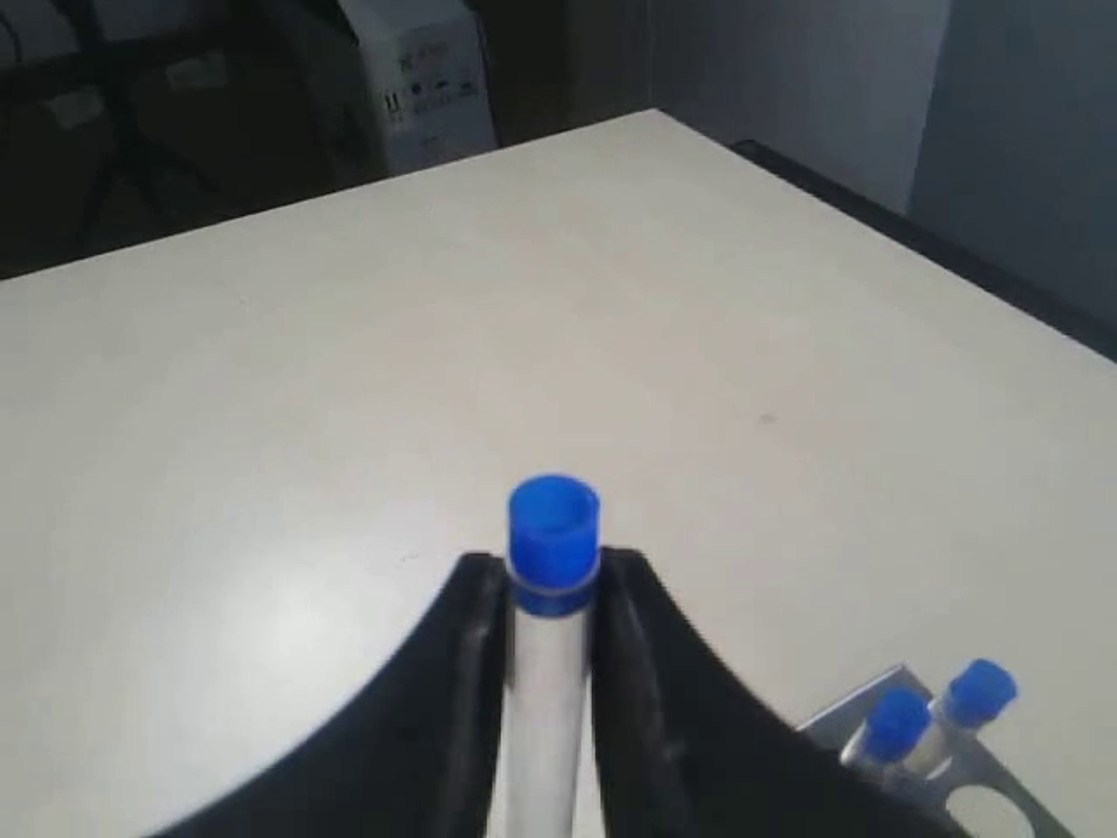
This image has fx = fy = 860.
How long is the blue cap located at (x=983, y=690) please?
=> 0.018 metres.
Which of the blue-capped tube located at (x=552, y=507) and the blue cap located at (x=983, y=690) is at the greater distance from the camera?
=> The blue cap.
